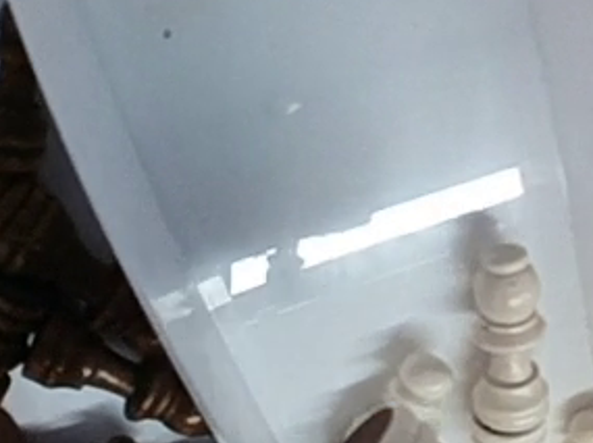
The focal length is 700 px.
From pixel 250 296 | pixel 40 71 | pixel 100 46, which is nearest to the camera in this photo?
pixel 40 71

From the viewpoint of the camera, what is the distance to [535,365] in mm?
145

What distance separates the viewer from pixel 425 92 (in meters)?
0.126

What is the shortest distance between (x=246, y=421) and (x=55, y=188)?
0.190 ft

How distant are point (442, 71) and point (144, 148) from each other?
0.184 feet

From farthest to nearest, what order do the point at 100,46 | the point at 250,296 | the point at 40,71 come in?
the point at 250,296, the point at 100,46, the point at 40,71

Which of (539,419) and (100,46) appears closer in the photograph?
(100,46)

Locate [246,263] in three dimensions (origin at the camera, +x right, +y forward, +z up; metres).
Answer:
(-0.010, 0.136, -0.008)

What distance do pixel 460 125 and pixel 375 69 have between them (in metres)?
0.020

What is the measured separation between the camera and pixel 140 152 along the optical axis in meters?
0.125

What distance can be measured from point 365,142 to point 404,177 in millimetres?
11

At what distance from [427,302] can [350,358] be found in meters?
0.020

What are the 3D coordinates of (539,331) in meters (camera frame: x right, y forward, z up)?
(0.050, 0.139, -0.024)

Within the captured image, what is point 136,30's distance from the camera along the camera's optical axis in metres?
0.115

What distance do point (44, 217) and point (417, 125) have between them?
0.069 metres

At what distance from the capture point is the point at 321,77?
123mm

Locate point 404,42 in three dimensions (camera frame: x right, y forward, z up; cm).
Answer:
(1.9, 12.2, 3.2)

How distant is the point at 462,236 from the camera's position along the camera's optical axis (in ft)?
0.457

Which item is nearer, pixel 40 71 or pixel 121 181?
pixel 40 71

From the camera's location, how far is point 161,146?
12.4cm

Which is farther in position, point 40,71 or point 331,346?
point 331,346

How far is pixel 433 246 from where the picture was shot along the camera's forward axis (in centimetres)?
13.9

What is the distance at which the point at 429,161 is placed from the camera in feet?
0.432
